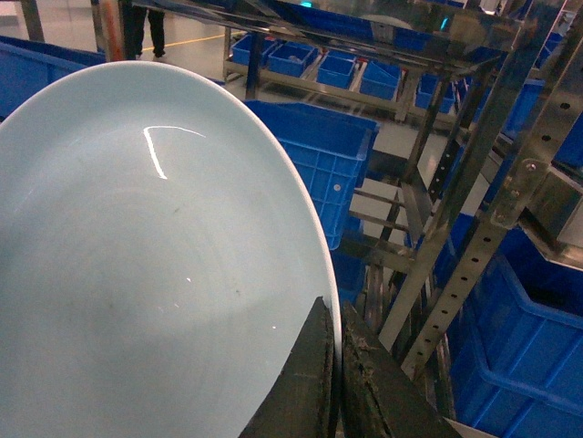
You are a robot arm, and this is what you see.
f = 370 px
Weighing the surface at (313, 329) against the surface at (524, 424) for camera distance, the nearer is the surface at (313, 329).
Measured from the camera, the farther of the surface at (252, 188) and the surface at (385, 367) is the surface at (252, 188).
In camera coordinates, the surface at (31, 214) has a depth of 143 mm.
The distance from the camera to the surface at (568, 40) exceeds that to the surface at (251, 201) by 380 mm.
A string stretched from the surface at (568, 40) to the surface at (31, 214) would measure 646 mm.
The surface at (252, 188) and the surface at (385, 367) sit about 67 mm from each other.
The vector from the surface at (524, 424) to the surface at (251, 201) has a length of 845 mm.
